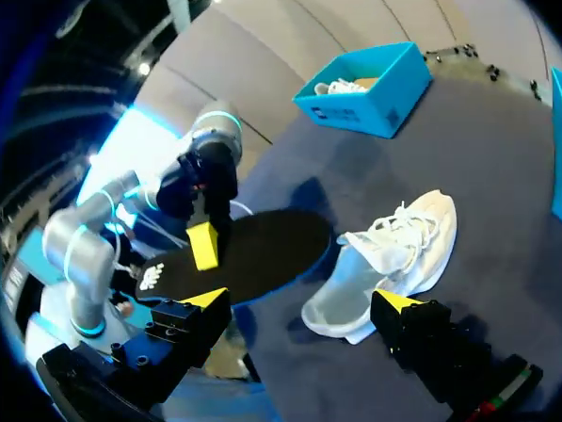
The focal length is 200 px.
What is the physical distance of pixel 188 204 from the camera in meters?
0.238

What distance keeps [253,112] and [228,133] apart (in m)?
1.621

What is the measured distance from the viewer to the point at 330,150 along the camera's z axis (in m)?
0.561

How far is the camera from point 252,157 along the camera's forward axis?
198.6 cm

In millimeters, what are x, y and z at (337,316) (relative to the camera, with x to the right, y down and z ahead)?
(77, 150, 243)

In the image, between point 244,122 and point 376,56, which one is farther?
point 244,122

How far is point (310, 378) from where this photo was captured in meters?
0.276

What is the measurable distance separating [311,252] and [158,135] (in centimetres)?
182.9

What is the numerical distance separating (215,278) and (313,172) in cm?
47.2

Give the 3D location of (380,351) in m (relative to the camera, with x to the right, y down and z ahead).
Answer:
(0.152, 0.222, 0.224)

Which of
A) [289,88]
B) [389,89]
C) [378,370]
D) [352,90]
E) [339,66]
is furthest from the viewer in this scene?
[289,88]

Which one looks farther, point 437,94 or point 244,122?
point 244,122

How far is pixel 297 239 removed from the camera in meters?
0.162

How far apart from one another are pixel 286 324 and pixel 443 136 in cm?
54.5

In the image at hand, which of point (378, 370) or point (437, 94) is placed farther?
point (437, 94)

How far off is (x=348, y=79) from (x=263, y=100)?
1153 mm

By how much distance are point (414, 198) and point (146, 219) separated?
206.7 cm

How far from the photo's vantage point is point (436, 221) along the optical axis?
0.655 feet

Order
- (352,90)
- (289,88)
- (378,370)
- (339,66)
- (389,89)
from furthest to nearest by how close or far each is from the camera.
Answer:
(289,88) → (339,66) → (352,90) → (389,89) → (378,370)

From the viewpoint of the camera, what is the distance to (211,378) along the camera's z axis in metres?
0.564

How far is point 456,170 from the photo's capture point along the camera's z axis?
0.843ft

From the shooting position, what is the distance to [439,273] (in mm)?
210

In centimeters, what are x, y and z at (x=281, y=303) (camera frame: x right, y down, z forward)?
(-0.4, 21.4, 42.4)
